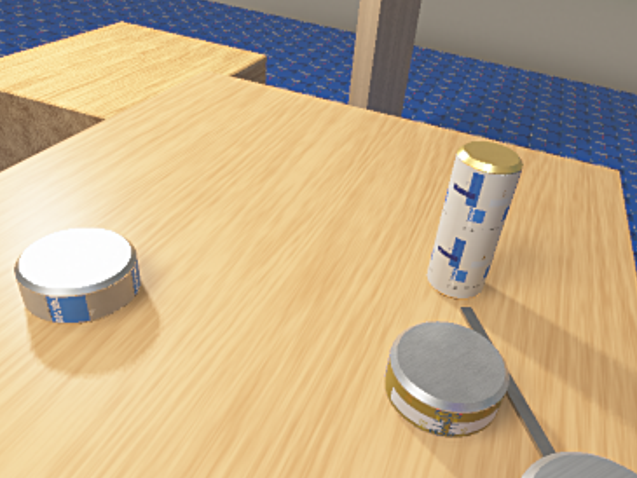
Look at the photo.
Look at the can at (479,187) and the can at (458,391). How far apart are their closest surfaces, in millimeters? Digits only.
65
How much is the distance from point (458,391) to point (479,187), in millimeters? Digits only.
159
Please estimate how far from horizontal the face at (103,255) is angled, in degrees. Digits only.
0
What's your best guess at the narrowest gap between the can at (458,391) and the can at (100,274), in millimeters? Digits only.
208
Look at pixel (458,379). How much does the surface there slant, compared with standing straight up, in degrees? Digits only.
90
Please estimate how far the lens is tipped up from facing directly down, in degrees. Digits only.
55
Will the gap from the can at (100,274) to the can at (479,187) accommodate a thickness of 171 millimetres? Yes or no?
Yes
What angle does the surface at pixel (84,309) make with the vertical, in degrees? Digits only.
0
